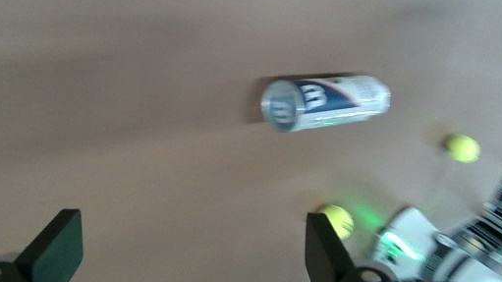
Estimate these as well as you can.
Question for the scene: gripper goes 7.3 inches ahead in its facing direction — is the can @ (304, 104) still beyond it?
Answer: Yes.
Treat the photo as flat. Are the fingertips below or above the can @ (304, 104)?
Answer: Below.
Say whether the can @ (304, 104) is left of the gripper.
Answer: No.
